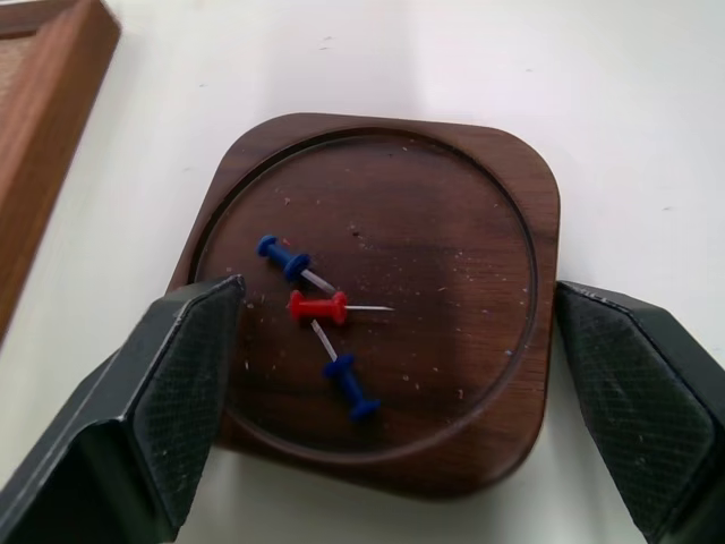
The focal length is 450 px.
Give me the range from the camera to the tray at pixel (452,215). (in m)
0.107
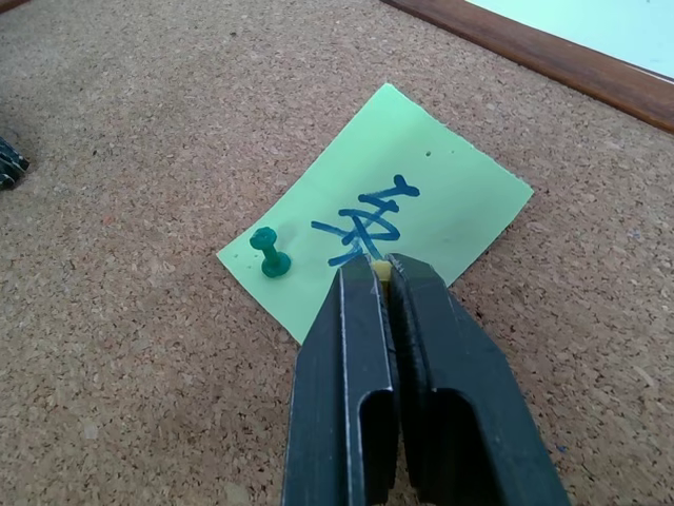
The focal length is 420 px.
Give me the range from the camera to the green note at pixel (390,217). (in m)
0.120
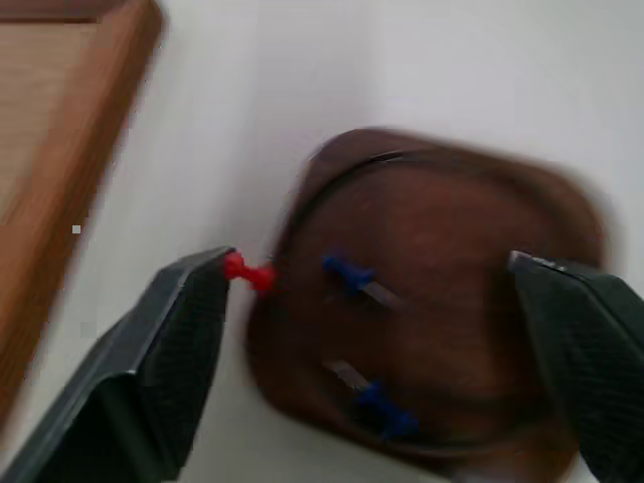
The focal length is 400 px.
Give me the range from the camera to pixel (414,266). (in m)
0.109
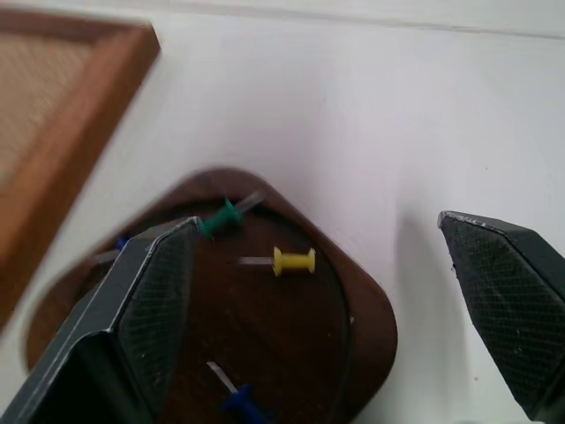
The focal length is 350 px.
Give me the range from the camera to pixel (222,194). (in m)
0.131
